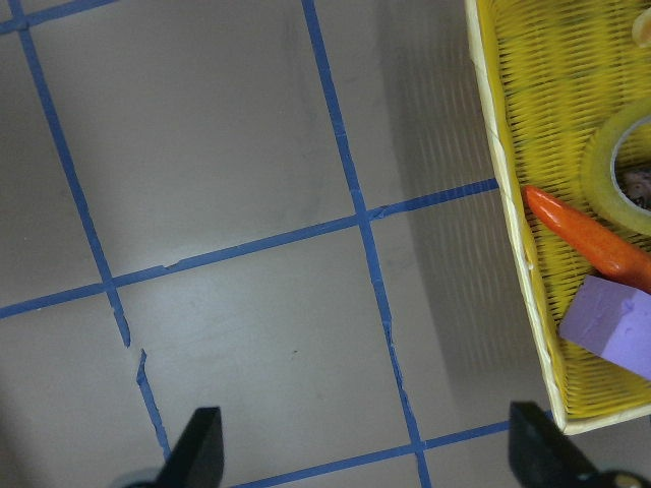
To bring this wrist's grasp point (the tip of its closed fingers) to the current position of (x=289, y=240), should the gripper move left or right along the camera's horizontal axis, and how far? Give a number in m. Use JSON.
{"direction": "left", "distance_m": 0.046}

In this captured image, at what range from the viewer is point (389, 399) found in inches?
17.92

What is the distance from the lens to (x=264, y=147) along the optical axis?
1.346 ft

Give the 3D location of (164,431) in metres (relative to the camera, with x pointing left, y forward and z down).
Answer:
(0.159, 0.461, 0.182)

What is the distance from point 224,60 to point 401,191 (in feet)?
0.616

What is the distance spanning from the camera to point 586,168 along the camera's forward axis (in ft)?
1.272

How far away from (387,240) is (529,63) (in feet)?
0.623

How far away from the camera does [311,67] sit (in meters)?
0.398

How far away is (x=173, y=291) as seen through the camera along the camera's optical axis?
43.4cm

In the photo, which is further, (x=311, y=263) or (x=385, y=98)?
(x=311, y=263)

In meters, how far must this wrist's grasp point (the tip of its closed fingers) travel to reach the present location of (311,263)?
0.274

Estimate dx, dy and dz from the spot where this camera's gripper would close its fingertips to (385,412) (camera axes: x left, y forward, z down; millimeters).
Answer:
(-44, 297, 104)

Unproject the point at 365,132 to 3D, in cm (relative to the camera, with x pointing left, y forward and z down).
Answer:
(-3.4, 40.8, -9.8)

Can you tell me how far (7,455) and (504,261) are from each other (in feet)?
1.705

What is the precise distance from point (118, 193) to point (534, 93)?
0.370 meters

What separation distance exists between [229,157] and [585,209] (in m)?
0.316

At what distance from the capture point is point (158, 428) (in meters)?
0.460

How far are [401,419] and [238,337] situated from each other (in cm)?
17.7

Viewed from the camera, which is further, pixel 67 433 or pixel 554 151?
pixel 67 433

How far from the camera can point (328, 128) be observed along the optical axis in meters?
0.407

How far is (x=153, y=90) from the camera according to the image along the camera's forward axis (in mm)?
401

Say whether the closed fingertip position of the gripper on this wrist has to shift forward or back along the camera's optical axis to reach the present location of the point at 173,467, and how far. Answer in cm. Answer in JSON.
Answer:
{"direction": "back", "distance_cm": 4.8}

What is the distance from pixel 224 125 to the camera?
407mm

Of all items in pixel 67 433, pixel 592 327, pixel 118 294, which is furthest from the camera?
pixel 67 433

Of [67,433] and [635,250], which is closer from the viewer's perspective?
[635,250]

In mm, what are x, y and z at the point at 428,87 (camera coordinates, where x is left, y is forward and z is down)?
(-87, 402, -134)

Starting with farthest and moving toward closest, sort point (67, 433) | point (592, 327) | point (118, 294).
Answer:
1. point (67, 433)
2. point (118, 294)
3. point (592, 327)
